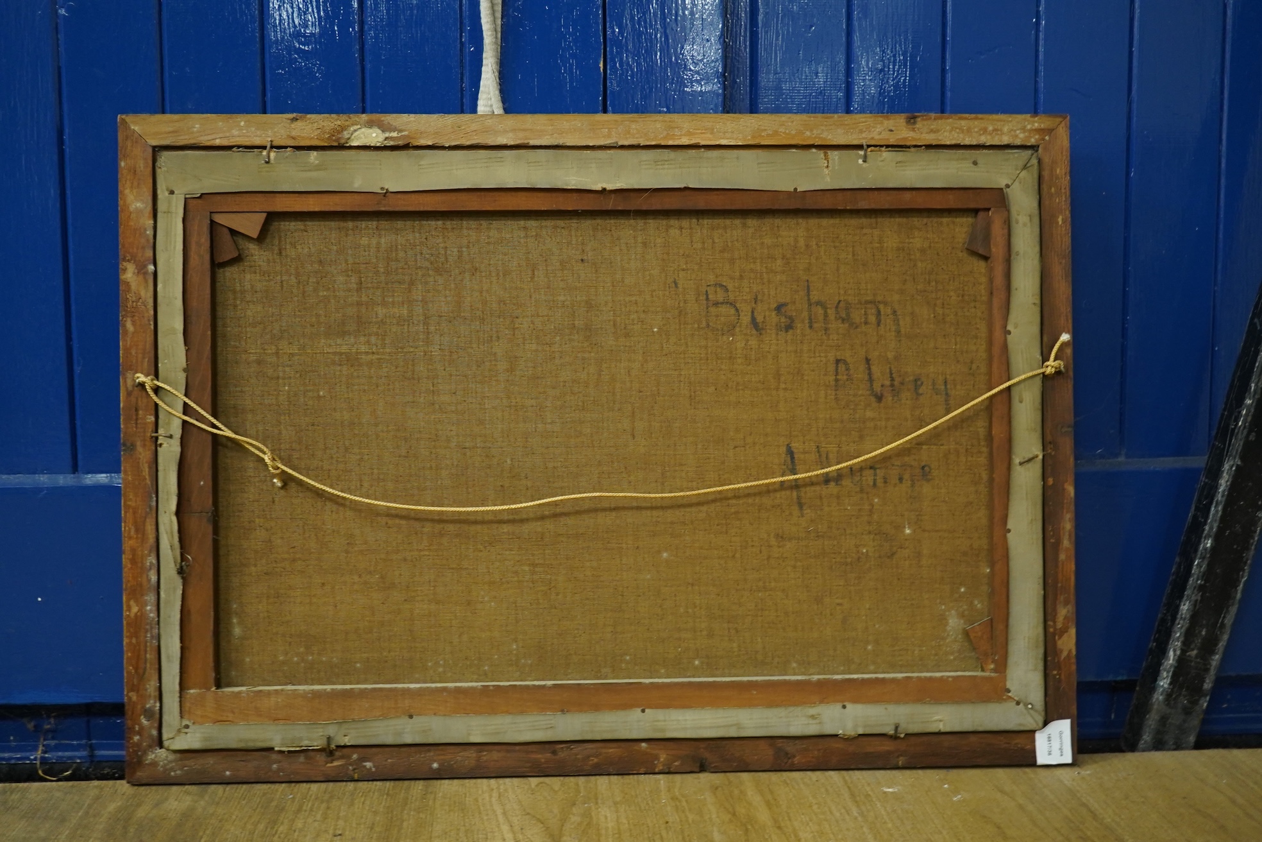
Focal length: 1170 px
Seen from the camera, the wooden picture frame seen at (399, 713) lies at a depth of 88.1 centimeters.
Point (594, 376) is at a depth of 89.8 centimeters.
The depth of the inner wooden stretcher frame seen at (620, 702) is 89.0 centimeters.
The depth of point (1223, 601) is 96.5 centimeters.
